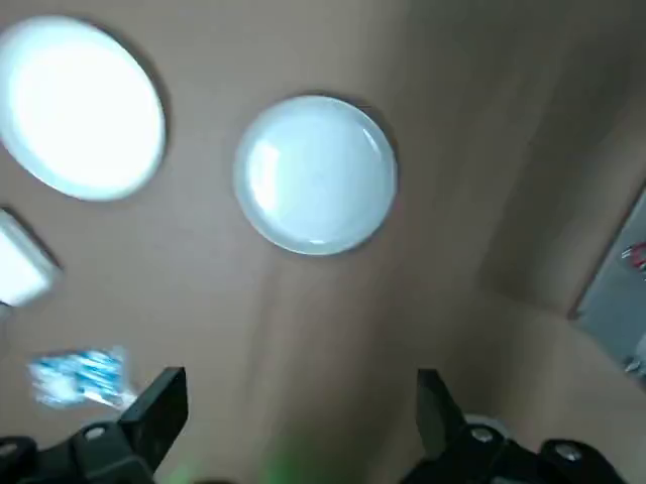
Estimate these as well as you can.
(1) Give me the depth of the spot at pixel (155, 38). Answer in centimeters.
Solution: Maybe 42 centimeters.
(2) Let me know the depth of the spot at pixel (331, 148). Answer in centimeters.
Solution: The spot at pixel (331, 148) sits about 46 centimeters away.
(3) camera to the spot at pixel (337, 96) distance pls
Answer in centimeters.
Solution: Around 44 centimeters.
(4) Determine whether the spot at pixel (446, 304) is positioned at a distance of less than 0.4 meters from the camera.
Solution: no
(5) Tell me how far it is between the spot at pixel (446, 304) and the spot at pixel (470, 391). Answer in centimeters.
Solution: 16 centimeters
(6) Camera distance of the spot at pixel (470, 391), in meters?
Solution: Close to 0.59 meters.
